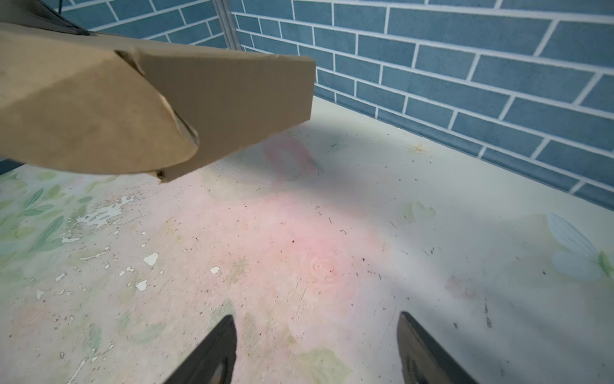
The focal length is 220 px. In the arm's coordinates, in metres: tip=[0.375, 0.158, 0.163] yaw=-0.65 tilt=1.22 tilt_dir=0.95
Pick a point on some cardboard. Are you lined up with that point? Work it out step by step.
Cardboard: at (112, 104)
Going straight down, the gripper lands at: (323, 374)
Error right in the picture ~ -0.061 m
Error up in the picture ~ 0.045 m
Picture right, in the arm's axes = (cos(yaw), sin(yaw)) = (cos(-0.65), sin(-0.65)) = (0.796, -0.605)
Picture up, in the arm's axes = (-sin(yaw), cos(yaw)) = (0.605, 0.796)
Move = error right * picture right + error up * picture up = -0.061 * (0.796, -0.605) + 0.045 * (0.605, 0.796) = (-0.021, 0.073) m
New position = tip + move = (0.375, 0.158) + (-0.021, 0.073) = (0.354, 0.231) m
Length of the move = sqrt((-0.021)**2 + 0.073**2) = 0.076 m
Lined up (within 0.02 m)? 0.076 >= 0.02, so no
